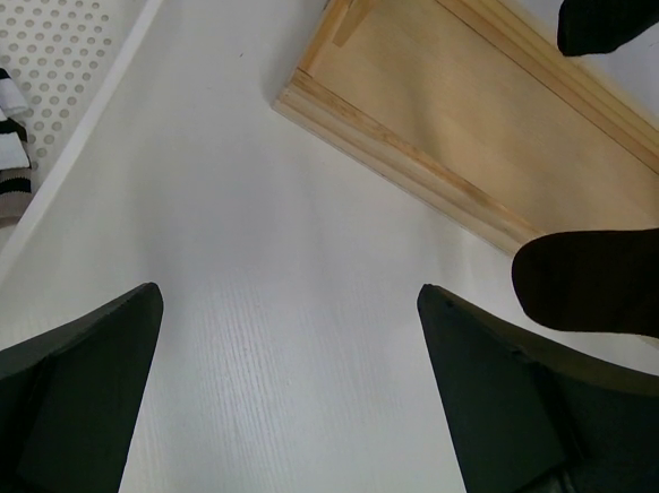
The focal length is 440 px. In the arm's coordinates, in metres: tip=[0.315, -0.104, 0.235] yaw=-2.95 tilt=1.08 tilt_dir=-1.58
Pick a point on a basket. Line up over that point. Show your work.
Basket: pixel (66, 25)
Going straight down, the gripper lands at: (197, 309)
Gap right in the image: about -0.116 m
Gap up in the image: about 0.220 m
Image right, in the arm's axes = (cos(yaw), sin(yaw)) = (cos(-2.95), sin(-2.95)) = (-0.982, -0.190)
Image up, in the arm's axes = (-sin(yaw), cos(yaw)) = (0.190, -0.982)
Move = gap right * image right + gap up * image up = -0.116 * (-0.982, -0.190) + 0.220 * (0.190, -0.982) = (0.156, -0.194) m
Target = tip + move = (0.315, -0.104) + (0.156, -0.194) = (0.471, -0.298) m
Distance to move = sqrt(0.156^2 + (-0.194)^2) = 0.249 m
Lined up before moving (within 0.02 m)? 0.249 >= 0.02, so no
